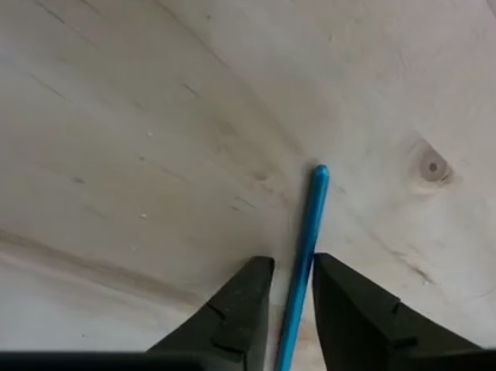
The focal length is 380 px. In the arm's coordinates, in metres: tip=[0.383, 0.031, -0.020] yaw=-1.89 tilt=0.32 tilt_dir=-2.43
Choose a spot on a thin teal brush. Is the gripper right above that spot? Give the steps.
Thin teal brush: pixel (307, 228)
Where the gripper would land: (287, 264)
Error right in the picture: about 0.005 m
Error up in the picture: about 0.012 m
Picture right, in the arm's axes = (cos(yaw), sin(yaw)) = (cos(-1.89), sin(-1.89)) = (-0.314, -0.949)
Picture up, in the arm's axes = (-sin(yaw), cos(yaw)) = (0.949, -0.314)
Move = error right * picture right + error up * picture up = 0.005 * (-0.314, -0.949) + 0.012 * (0.949, -0.314) = (0.010, -0.009) m
New position = tip + move = (0.383, 0.031) + (0.010, -0.009) = (0.393, 0.022) m
Distance to move = sqrt(0.010^2 + (-0.009)^2) = 0.013 m
Lined up (within 0.02 m)? 0.013 < 0.02, so yes
